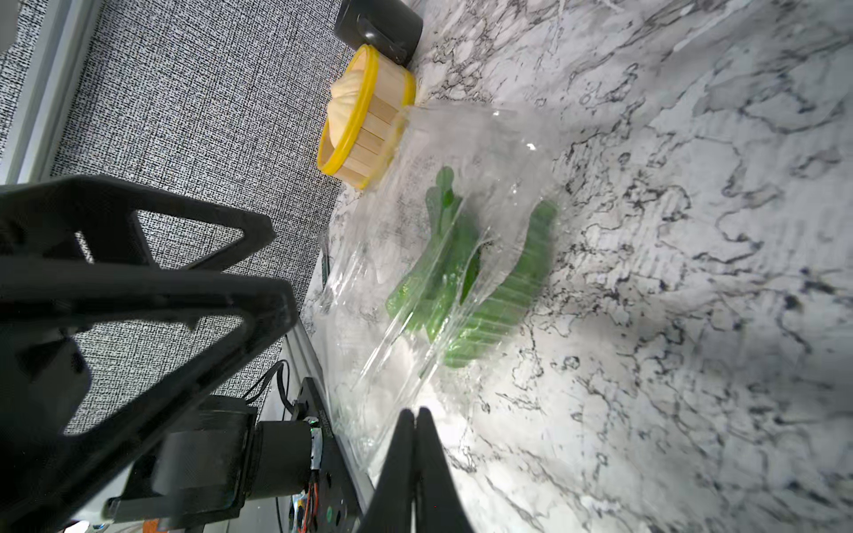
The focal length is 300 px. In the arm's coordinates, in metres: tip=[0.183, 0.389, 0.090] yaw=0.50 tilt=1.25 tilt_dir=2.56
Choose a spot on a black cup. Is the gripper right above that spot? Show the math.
Black cup: pixel (377, 23)
Where the gripper would land: (562, 434)
Error right in the image ≈ -0.094 m
Error up in the image ≈ 0.426 m
Image right, in the arm's axes = (cos(yaw), sin(yaw)) = (cos(0.50), sin(0.50)) = (0.878, 0.479)
Image up, in the arm's axes = (-sin(yaw), cos(yaw)) = (-0.479, 0.878)
Move = error right · image right + error up · image up = -0.094 · (0.878, 0.479) + 0.426 · (-0.479, 0.878) = (-0.287, 0.329) m
New position = tip + move = (0.183, 0.389) + (-0.287, 0.329) = (-0.104, 0.718) m
Length of the move = √((-0.287)² + 0.329²) = 0.437 m
Lined up (within 0.02 m)? 0.437 ≥ 0.02, so no
